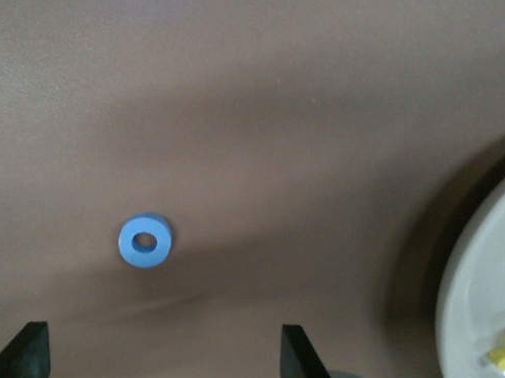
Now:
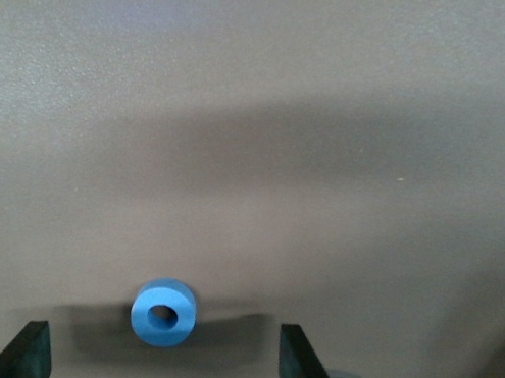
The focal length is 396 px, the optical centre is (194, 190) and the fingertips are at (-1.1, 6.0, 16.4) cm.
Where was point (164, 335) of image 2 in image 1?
[144, 257]
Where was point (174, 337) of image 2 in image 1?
[154, 259]
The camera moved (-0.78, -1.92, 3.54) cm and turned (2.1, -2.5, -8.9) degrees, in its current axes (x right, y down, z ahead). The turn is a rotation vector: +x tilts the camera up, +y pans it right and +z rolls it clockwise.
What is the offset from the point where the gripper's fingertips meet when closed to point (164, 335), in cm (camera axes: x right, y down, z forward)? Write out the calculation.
In image 1: (144, 257)
Lens distortion: small
With the camera's turn undone = (144, 257) rotated by (-2.1, 2.5, 8.9) degrees = (150, 264)
Disparity in y = 264 - 335 = -71 px
Pixels from centre = 264 - 190 = 74 px
Depth = (focal length · move down - pixels from centre · move ahead) / disparity = (396 · (-1.92) - 74 · 3.54) / (-71) = (-760.32 - 261.96) / (-71) = -1022.28 / (-71) = 14.4 cm
Right of the camera = (x - centre x) · depth / focal length = (164 - 194) · 14.4 / 396 = -1.1 cm
Down from the camera = (y - centre y) · depth / focal length = (335 - 190) · 14.4 / 396 = 5.3 cm
Offset = (right, down, depth) - fingertips = (-1.1, 5.3, 14.4) - (-1.1, 6.0, 16.4) = (0.0, -0.7, -2.0) cm
Between the fingers? yes
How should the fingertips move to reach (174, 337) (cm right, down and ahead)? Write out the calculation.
In image 1: (154, 259)
Lens distortion: small
With the camera's turn undone = (154, 259) rotated by (-2.1, 2.5, 8.9) degrees = (160, 268)
Disparity in y = 268 - 337 = -69 px
Pixels from centre = 268 - 190 = 78 px
Depth = (focal length · move down - pixels from centre · move ahead) / disparity = (396 · (-1.92) - 78 · 3.54) / (-69) = (-760.32 - 276.12) / (-69) = -1036.44 / (-69) = 15.0 cm
Right of the camera = (x - centre x) · depth / focal length = (174 - 194) · 15.0 / 396 = -0.8 cm
Down from the camera = (y - centre y) · depth / focal length = (337 - 190) · 15.0 / 396 = 5.6 cm
Offset = (right, down, depth) - fingertips = (-0.8, 5.6, 15.0) - (-1.1, 6.0, 16.4) = (0.3, -0.4, -1.4) cm
Between the fingers? yes
